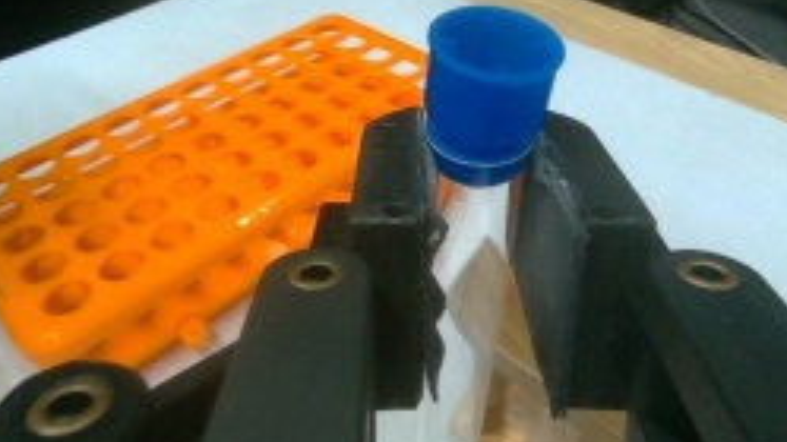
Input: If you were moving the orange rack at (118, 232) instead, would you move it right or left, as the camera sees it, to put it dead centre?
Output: right
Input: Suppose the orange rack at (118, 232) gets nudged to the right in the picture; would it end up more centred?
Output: yes
